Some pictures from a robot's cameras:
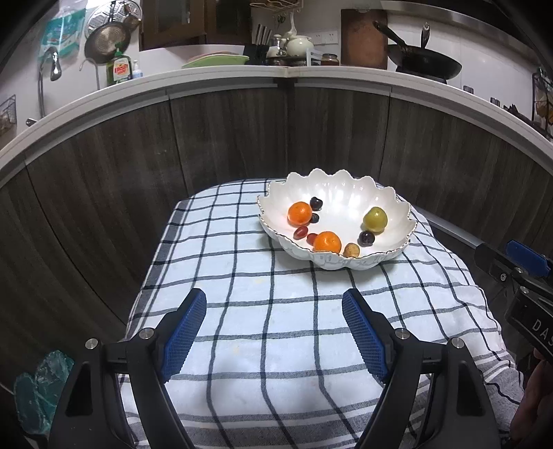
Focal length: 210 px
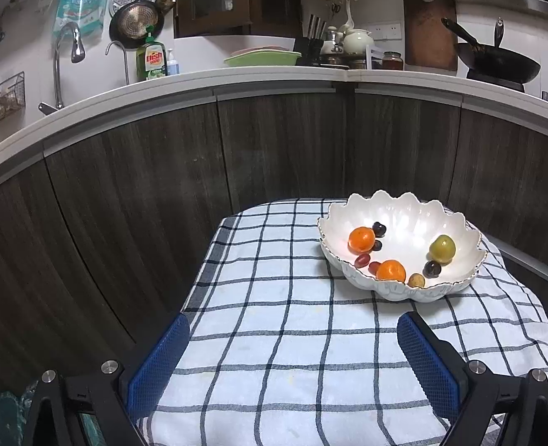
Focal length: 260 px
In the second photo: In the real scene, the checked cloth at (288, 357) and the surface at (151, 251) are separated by 428mm, point to point.
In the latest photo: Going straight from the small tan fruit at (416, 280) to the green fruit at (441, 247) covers 87mm.
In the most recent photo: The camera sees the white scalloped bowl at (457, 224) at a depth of 381mm.
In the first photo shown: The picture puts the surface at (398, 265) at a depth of 313mm.
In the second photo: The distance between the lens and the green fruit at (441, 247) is 349mm.
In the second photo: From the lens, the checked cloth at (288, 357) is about 267mm away.
